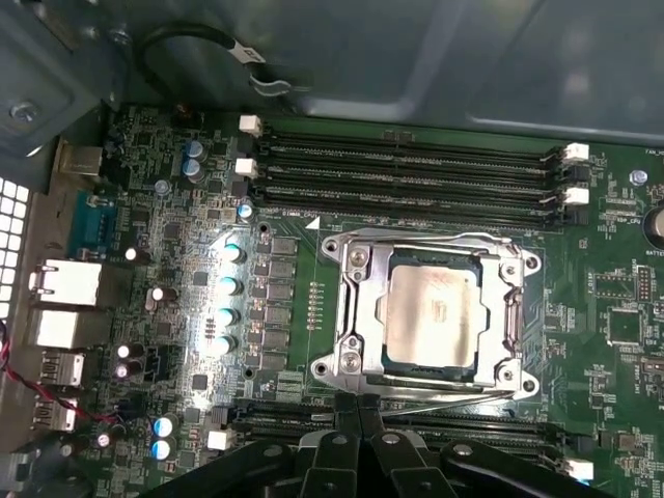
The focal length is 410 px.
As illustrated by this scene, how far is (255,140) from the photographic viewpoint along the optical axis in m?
0.182

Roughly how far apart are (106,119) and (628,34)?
21.4 cm

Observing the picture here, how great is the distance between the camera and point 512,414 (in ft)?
0.598

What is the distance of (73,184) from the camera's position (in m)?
0.176

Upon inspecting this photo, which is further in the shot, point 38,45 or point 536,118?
point 536,118

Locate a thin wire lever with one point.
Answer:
(452, 403)

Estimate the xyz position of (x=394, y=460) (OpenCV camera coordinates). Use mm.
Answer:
(16, 50, 100)

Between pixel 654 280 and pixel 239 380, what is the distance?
0.198m

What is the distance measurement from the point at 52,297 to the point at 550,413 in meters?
0.215

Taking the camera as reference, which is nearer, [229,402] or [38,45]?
[38,45]

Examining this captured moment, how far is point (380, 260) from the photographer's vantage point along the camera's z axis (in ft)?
0.606

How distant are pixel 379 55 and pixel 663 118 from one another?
131 millimetres

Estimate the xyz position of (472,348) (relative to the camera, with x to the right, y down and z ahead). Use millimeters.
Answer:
(62, 41, 179)

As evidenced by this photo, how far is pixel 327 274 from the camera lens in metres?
0.189

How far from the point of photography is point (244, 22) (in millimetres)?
144

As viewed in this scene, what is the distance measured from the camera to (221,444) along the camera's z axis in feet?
0.532

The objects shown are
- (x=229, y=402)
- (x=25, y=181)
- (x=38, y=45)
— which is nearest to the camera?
(x=38, y=45)

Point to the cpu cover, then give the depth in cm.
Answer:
(358,301), 18.3 cm

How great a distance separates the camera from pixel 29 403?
0.529 feet
